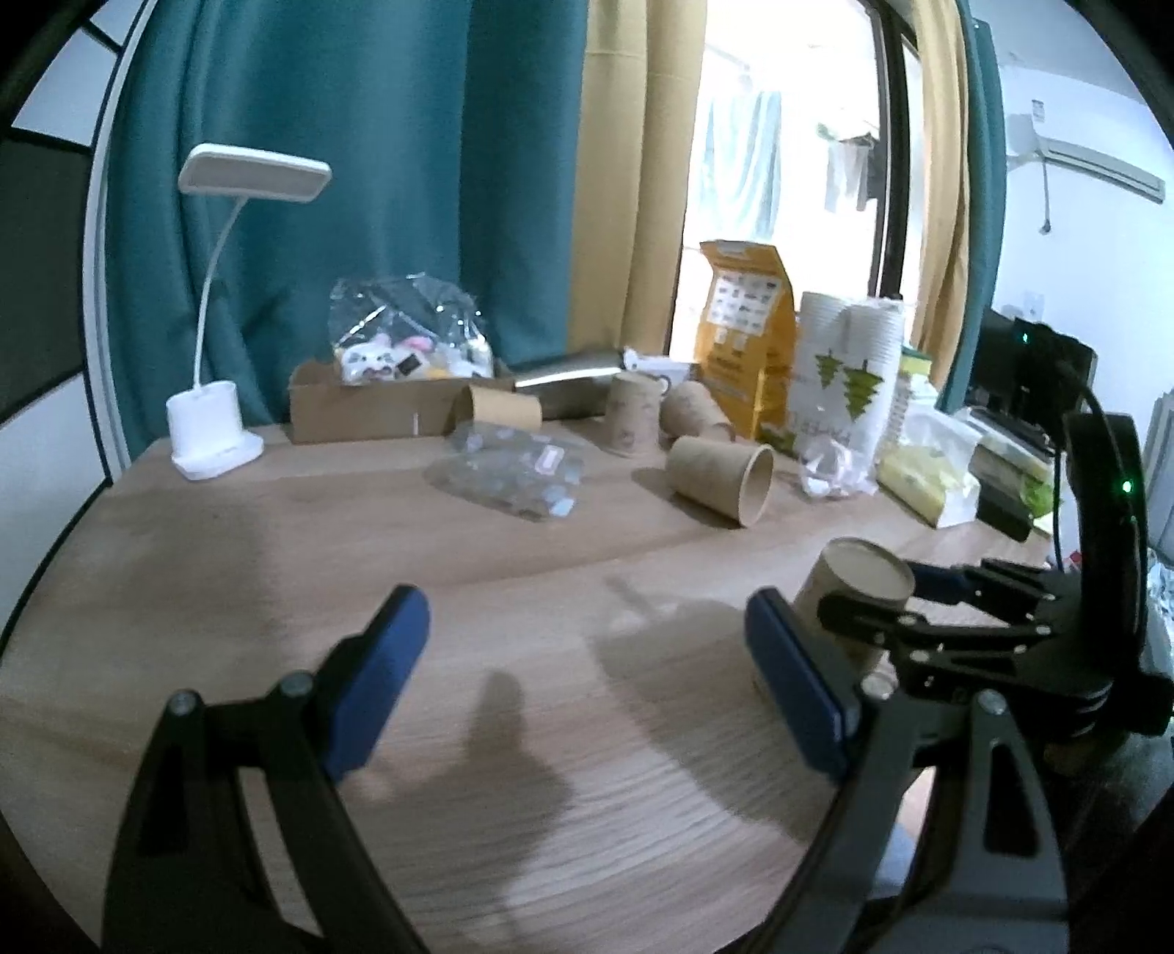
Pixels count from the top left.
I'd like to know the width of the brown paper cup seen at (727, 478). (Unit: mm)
56

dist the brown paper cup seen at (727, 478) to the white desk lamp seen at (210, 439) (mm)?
509

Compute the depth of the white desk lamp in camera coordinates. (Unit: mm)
351

